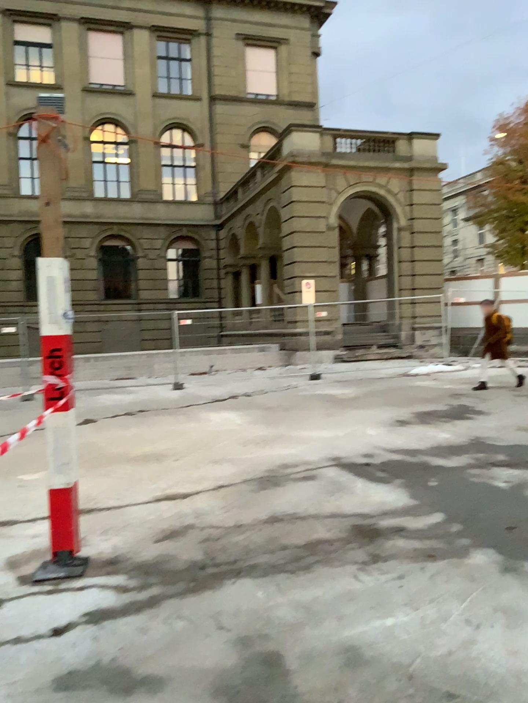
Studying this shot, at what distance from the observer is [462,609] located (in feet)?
9.47

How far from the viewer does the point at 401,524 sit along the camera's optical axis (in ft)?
13.5

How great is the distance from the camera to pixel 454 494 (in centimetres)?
464

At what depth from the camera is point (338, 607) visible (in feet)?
9.82

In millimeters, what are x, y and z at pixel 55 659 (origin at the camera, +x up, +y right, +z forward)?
(-1449, -954, 2682)

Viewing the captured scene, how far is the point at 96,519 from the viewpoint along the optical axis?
464 cm

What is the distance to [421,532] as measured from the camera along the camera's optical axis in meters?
3.93

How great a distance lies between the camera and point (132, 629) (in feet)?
9.53

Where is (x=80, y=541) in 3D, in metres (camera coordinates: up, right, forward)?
(-1.42, -1.31, 4.19)

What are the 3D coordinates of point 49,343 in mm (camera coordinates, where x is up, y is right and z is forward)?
(3, -1393, 3816)

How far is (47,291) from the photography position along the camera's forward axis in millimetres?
3764

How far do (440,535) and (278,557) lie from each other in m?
1.10

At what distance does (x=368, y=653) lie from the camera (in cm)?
256

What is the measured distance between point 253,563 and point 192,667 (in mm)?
1107
